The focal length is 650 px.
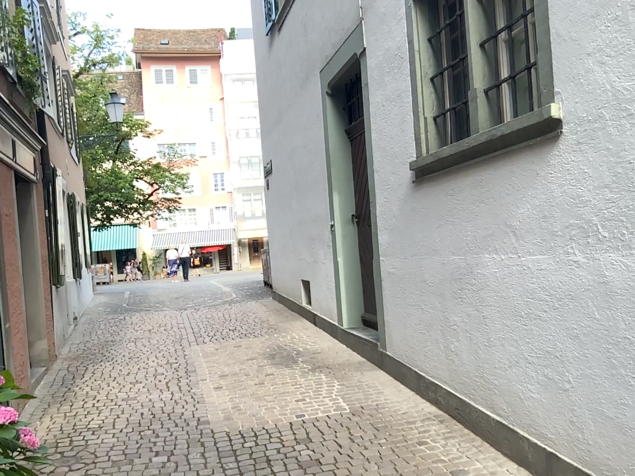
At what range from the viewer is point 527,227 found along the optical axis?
350cm

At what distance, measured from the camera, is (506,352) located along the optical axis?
3.81 m

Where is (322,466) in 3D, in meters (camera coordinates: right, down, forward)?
(0.03, 1.38, 3.90)

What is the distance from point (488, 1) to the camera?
4157mm

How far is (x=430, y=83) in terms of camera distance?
4858mm

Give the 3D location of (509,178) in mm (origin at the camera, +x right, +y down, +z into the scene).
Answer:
(1056, -325, 3672)

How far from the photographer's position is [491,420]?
158 inches

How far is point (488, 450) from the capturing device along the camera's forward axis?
13.0 feet

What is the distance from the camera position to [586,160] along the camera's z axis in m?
3.00

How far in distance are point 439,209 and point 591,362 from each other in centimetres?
183

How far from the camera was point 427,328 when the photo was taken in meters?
5.02

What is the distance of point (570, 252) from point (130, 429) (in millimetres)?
3380

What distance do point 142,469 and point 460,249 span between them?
2476 mm

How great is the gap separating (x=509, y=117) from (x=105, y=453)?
333 cm

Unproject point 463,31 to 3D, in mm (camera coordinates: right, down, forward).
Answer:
(960, -1355, 4403)

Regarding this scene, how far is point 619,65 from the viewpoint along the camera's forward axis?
2747 millimetres
